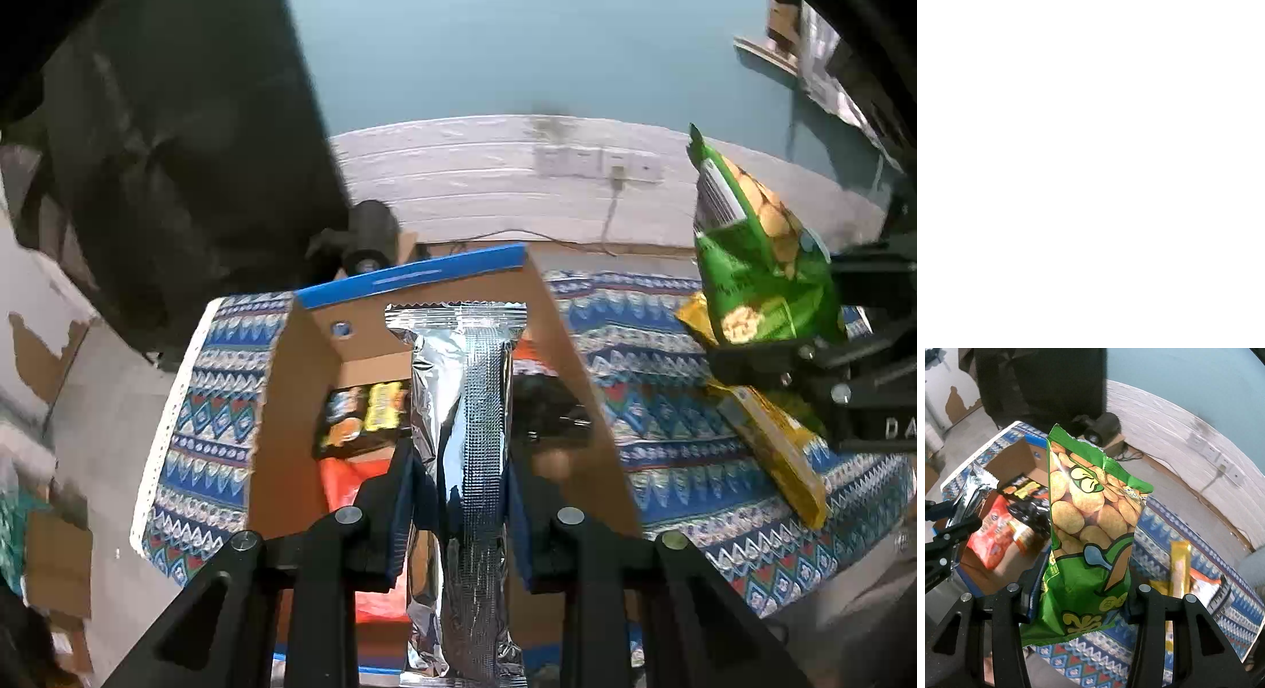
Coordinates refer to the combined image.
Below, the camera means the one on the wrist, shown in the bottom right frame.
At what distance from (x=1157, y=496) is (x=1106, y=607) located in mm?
826

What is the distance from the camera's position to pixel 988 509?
322 millimetres

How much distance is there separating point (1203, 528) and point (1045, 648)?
34.80 inches

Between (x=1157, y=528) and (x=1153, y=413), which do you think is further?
(x=1153, y=413)

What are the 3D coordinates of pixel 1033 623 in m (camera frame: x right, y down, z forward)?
(-0.030, 0.055, 0.066)

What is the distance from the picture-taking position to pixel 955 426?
4.214 feet

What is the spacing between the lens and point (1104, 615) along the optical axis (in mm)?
78

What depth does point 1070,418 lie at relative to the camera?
27.12 inches

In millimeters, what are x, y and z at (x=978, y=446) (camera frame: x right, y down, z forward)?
(-1018, -644, 1052)

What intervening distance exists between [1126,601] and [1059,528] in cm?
5.1

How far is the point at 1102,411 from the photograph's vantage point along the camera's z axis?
31.43 inches

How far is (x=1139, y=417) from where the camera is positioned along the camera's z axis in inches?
28.27

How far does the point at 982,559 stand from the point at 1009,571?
6.1cm

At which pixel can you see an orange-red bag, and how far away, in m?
(991,536), 0.280 m

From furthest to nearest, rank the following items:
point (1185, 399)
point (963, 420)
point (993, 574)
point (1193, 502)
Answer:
1. point (963, 420)
2. point (1193, 502)
3. point (1185, 399)
4. point (993, 574)

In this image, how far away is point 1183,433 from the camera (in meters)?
0.614

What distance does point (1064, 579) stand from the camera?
6.8cm

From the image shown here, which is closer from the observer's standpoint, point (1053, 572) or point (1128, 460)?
point (1053, 572)
